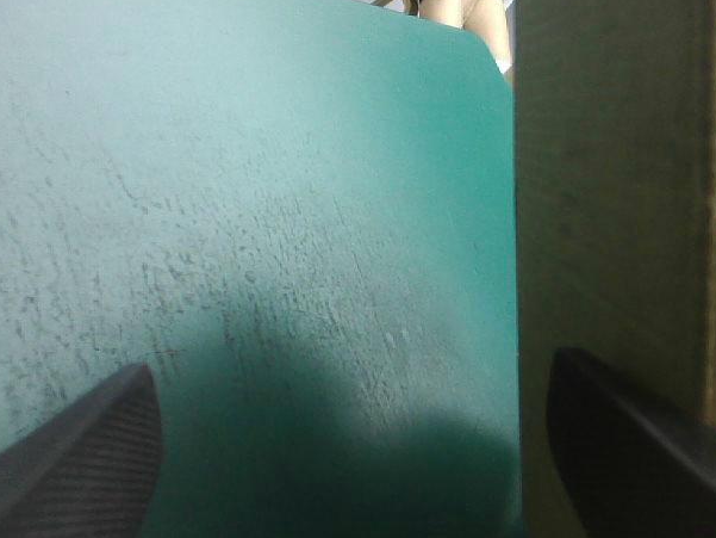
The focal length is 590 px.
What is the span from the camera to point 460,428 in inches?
17.50

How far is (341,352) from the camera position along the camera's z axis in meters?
0.432

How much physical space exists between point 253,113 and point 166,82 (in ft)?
0.248

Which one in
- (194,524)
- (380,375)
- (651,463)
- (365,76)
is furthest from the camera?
(365,76)

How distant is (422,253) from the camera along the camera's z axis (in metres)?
0.535

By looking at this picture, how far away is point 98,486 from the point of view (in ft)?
0.309

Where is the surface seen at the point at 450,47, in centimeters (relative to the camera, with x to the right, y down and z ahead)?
(12.1, -29.0, 76.2)

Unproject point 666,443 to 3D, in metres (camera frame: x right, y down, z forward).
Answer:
(0.042, 0.024, 0.083)

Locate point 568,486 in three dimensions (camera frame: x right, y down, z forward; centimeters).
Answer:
(3.9, 4.0, 11.4)

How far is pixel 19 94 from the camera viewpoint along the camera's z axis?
365 mm

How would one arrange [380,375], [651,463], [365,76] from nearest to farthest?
[651,463], [380,375], [365,76]

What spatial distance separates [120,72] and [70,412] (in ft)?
1.269

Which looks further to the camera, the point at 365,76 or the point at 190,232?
the point at 365,76

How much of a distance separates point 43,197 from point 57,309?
0.234 ft

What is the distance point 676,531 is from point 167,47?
47.4 centimetres

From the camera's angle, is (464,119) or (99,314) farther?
(464,119)

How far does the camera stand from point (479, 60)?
2.623ft

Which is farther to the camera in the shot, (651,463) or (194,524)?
(194,524)

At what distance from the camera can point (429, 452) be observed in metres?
0.421

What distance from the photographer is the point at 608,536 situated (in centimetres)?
10.0

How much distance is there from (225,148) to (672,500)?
423 millimetres

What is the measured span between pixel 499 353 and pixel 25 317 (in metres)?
0.360

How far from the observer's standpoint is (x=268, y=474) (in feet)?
1.179
